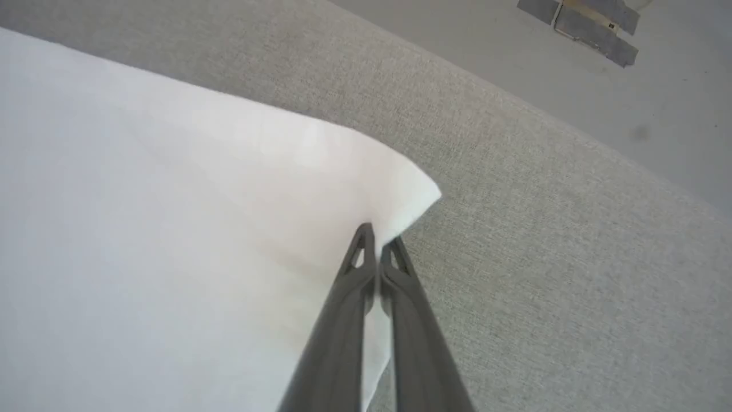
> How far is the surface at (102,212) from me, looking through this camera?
around 0.12 meters
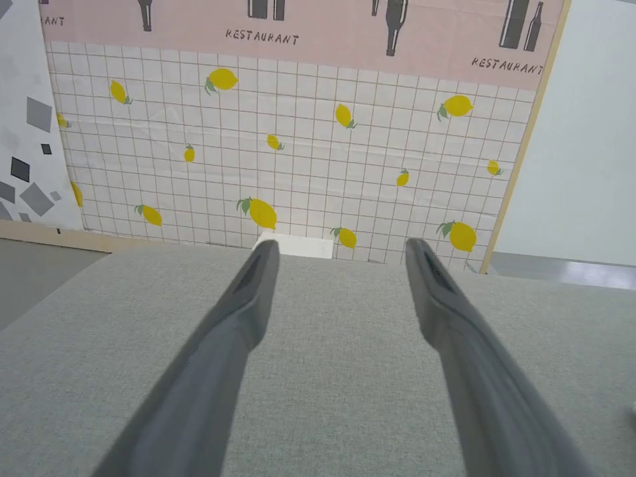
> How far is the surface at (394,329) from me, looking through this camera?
around 0.33 meters
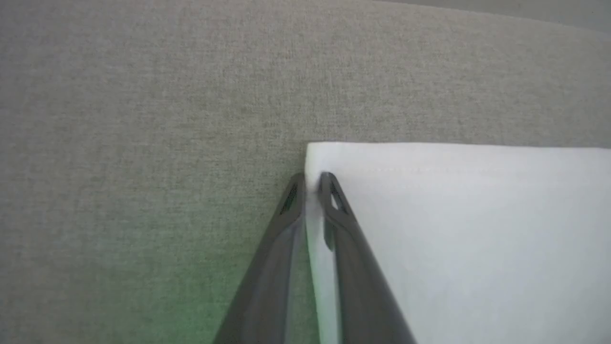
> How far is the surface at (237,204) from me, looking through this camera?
around 0.10 meters
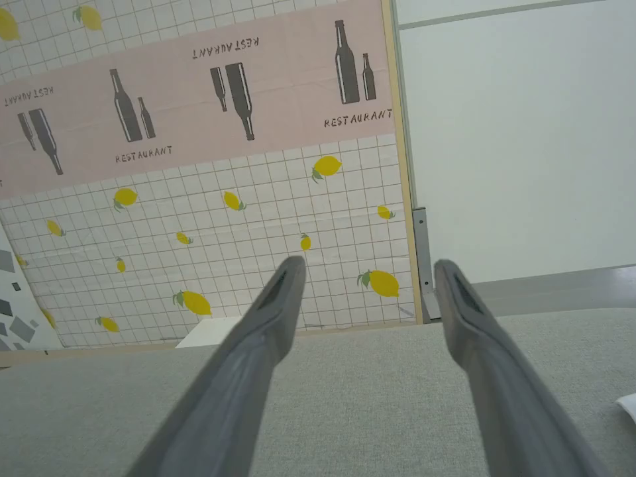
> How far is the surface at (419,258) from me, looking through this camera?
around 0.97 meters
